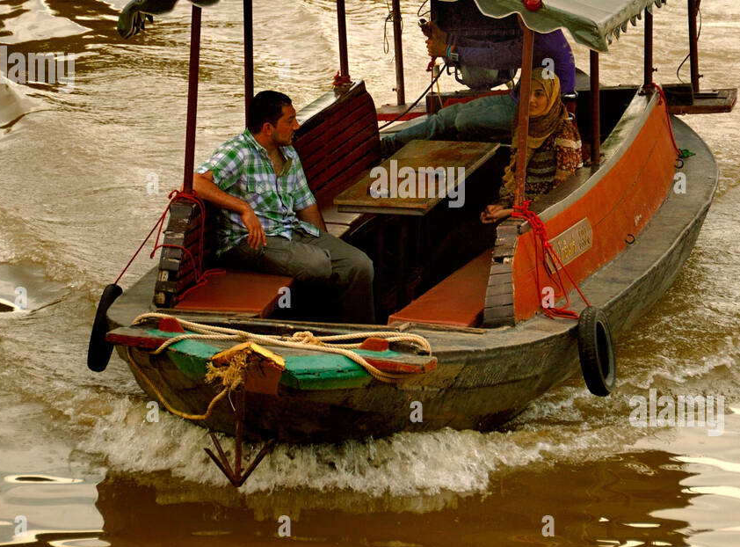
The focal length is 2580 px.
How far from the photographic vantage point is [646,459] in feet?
40.7

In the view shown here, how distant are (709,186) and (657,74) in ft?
25.2

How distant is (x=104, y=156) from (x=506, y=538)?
9565mm

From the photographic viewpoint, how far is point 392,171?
44.1 feet

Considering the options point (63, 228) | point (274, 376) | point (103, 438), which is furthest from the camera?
point (63, 228)

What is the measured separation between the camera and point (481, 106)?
15295 millimetres

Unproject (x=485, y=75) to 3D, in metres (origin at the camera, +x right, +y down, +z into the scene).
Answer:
(0.70, -1.21, 15.70)

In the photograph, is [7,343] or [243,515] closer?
[243,515]

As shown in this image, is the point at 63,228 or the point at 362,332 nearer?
the point at 362,332

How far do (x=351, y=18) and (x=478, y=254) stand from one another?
37.7 ft

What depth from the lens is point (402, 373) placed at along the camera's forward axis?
10.5m

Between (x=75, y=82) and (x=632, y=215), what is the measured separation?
9994 millimetres

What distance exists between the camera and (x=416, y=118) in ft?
55.0

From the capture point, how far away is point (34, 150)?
66.7ft

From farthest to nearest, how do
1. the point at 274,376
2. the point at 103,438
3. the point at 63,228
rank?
the point at 63,228, the point at 103,438, the point at 274,376

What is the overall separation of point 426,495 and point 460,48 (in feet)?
14.9

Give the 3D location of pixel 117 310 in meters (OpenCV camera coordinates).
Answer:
(-1.16, 0.17, 11.88)

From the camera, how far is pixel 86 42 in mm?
25049

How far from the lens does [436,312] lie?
39.0 ft

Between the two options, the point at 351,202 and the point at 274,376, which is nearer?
the point at 274,376

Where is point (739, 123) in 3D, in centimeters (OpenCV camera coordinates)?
(316, -128, 2199)

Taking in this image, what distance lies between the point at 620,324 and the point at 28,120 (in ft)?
30.9

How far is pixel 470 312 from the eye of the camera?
39.0ft
